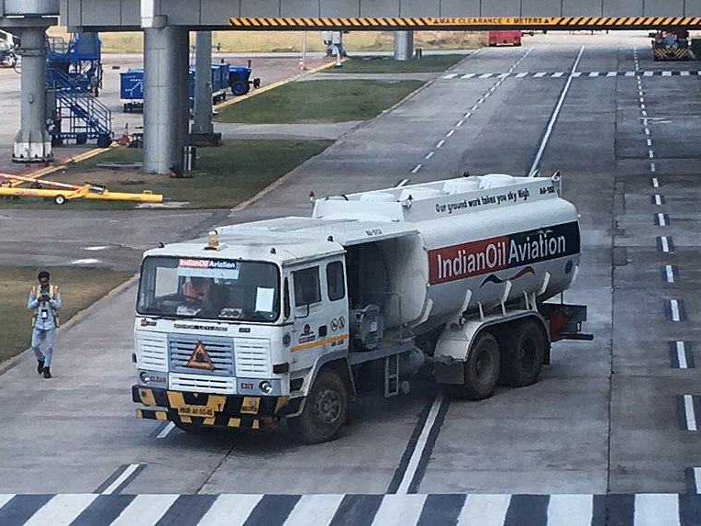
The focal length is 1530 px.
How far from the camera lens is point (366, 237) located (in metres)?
23.0

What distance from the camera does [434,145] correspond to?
2599 inches

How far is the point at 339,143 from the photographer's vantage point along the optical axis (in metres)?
67.3

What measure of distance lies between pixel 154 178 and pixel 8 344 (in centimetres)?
2652

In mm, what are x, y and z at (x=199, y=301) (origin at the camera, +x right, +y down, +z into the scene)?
(-2121, 542, 21448)

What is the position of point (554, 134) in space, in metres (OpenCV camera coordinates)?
(9.09, -5.72, 68.02)

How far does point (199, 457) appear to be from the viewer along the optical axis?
21.7 m

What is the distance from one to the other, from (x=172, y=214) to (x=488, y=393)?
2404 centimetres

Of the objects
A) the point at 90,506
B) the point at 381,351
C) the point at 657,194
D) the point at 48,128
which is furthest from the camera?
the point at 48,128

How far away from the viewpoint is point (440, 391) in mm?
25769

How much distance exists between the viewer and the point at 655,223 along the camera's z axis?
148 ft

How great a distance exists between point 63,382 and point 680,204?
27.4 m

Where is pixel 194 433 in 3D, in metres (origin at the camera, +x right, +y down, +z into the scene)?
(-2.33, 2.56, 22.87)

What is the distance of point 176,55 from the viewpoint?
5542cm

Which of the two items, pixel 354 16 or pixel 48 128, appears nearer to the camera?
pixel 354 16

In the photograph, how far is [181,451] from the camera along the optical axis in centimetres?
2209

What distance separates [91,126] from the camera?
223 feet

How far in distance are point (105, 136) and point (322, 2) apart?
17.5 m

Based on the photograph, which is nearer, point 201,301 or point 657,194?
point 201,301

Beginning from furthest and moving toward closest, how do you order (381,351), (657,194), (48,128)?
(48,128), (657,194), (381,351)

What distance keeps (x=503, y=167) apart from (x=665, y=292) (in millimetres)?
22605

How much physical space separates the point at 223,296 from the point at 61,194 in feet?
99.4

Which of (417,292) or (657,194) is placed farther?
(657,194)
